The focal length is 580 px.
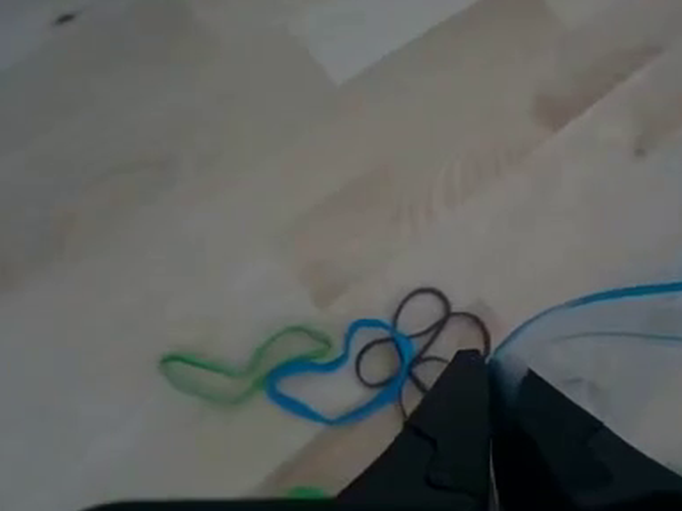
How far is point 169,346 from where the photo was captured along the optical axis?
265 mm

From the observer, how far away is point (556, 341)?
0.285 m

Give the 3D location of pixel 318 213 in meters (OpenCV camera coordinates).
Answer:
(-0.009, -0.020, 0.284)

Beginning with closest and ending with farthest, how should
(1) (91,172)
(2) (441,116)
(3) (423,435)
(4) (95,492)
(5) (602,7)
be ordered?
(3) (423,435) < (4) (95,492) < (1) (91,172) < (2) (441,116) < (5) (602,7)

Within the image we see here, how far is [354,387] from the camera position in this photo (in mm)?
268

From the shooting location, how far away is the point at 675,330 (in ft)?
0.961

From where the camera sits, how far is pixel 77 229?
27.1 centimetres

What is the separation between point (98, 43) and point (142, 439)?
0.598 ft

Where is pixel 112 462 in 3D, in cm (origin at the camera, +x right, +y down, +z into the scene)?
(-9.3, 8.6, 25.3)

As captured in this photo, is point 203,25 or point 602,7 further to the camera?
point 602,7

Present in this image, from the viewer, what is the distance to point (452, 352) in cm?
27.6

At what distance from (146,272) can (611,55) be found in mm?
279

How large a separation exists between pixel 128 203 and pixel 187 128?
0.044 m

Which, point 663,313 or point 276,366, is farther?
point 663,313

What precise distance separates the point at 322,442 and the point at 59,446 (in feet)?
0.350

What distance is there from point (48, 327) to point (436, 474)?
24.2cm

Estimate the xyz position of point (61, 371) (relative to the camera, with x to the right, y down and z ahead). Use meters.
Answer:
(-0.115, 0.049, 0.258)

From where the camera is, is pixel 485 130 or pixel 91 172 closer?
pixel 91 172

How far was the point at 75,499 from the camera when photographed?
24.9 cm

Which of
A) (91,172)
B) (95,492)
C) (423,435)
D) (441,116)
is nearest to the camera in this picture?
(423,435)

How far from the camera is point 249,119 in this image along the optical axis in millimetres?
290

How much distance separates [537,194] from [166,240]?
0.610 ft

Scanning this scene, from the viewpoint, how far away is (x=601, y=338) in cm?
28.7
